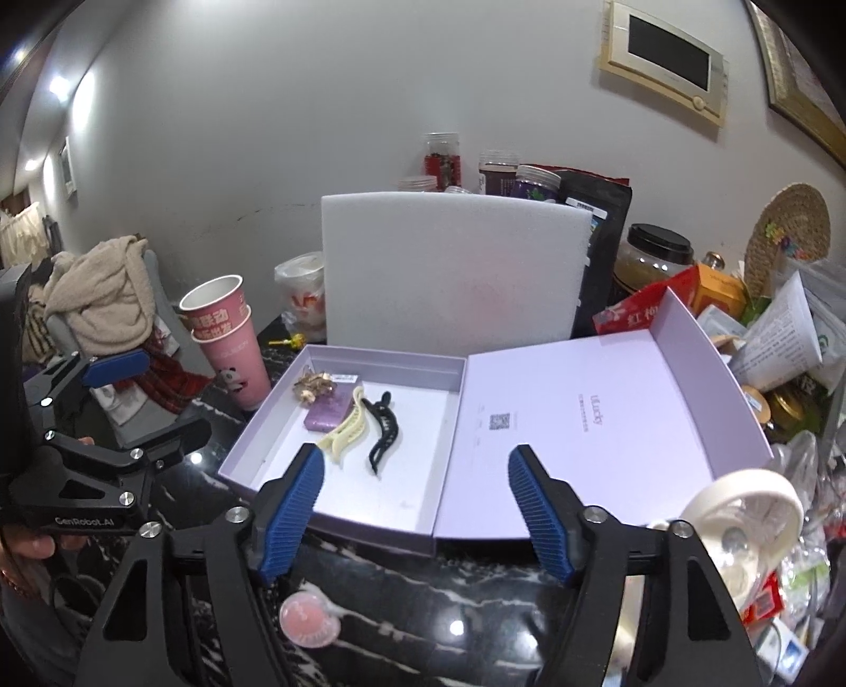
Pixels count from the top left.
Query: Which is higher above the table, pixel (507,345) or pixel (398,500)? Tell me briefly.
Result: Of pixel (507,345) and pixel (398,500), pixel (507,345) is higher.
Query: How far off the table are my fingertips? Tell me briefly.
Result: The tool tip's height over the table is 0.191 meters.
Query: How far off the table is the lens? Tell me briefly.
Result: The camera is 0.300 meters above the table.
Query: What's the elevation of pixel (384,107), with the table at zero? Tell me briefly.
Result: Pixel (384,107) is 0.371 meters above the table.
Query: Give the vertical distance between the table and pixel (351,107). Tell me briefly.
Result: Pixel (351,107) is 0.382 meters above the table.
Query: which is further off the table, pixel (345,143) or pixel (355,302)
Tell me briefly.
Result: The one that's higher is pixel (345,143).
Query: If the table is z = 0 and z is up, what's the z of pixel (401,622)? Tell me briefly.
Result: Measured up from the table, pixel (401,622) is at 0.000 meters.
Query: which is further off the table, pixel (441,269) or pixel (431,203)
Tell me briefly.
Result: Of pixel (441,269) and pixel (431,203), pixel (431,203) is higher.
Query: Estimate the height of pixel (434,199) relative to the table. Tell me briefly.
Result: Measured up from the table, pixel (434,199) is at 0.232 meters.
